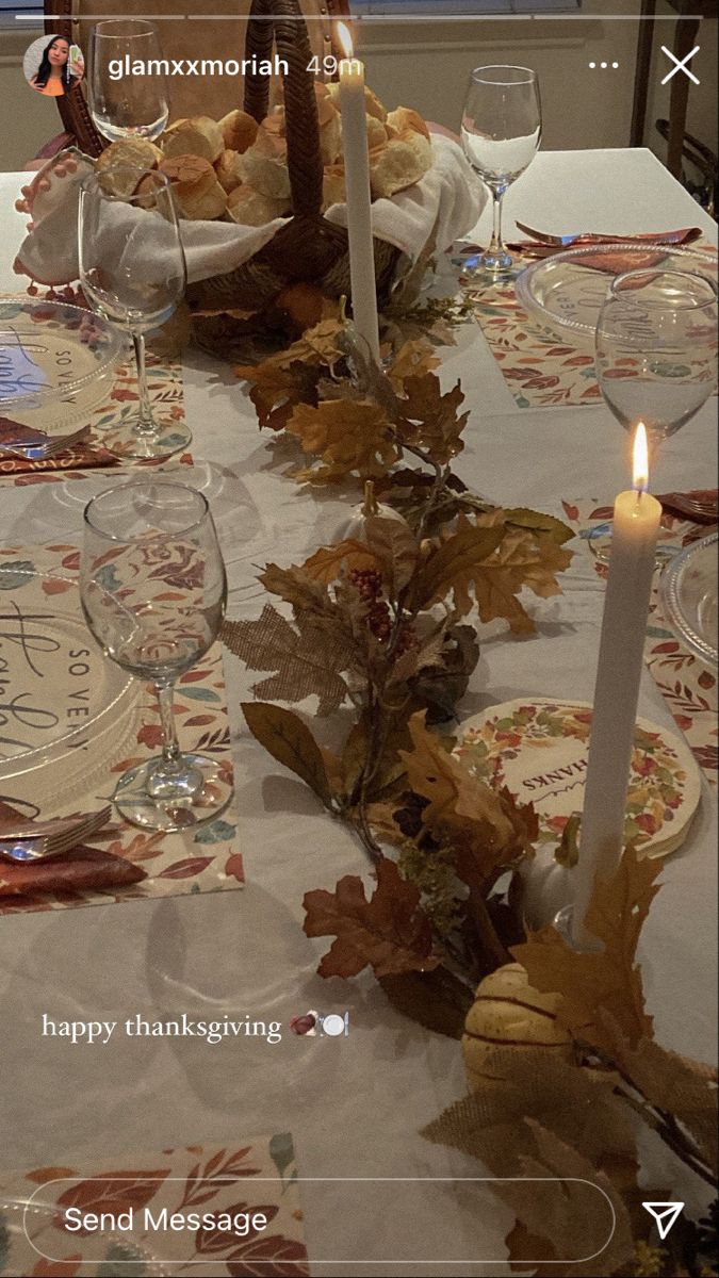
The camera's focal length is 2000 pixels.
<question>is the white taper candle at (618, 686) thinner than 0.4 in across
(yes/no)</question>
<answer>No.</answer>
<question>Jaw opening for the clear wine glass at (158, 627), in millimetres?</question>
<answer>About 77 mm across.</answer>
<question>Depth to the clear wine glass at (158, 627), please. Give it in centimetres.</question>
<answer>The clear wine glass at (158, 627) sits about 120.3 cm away.</answer>
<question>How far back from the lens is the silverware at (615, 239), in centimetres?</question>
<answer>I'd say 201.2 cm.</answer>
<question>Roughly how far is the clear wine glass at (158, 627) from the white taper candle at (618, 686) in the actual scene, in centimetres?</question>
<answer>It comes to 33.1 cm.</answer>
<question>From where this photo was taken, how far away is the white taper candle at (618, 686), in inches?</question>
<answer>I'd estimate 38.9 in.</answer>
